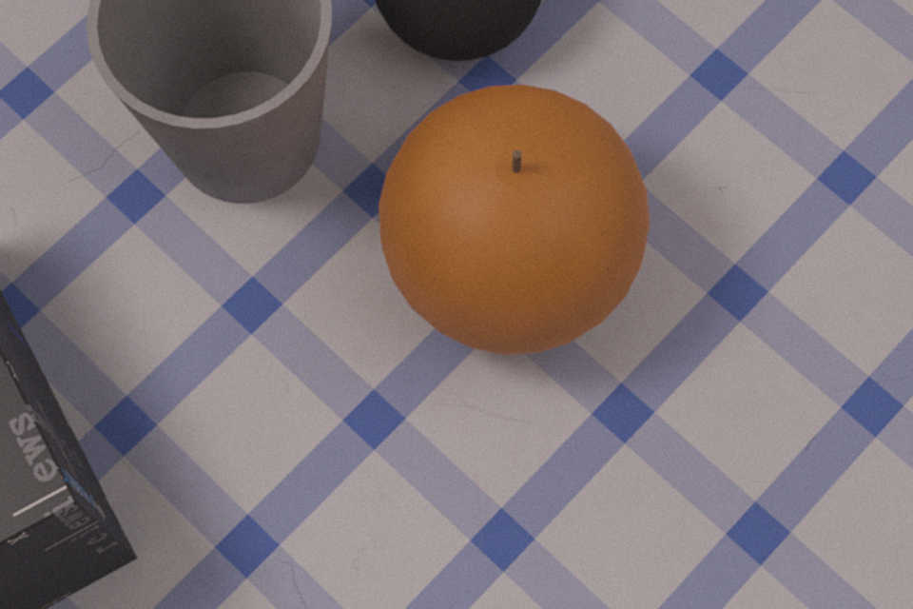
Quick one: depth of the cup at (221,80), in inches? Leave out the unit.
Answer:
21.3
Can you tell how far the surface at (651,255) is from the camera, in inches? Leave out the unit.
Answer:
20.5
The surface at (485,91) — depth, in inches? Leave out the unit.
Answer:
18.6
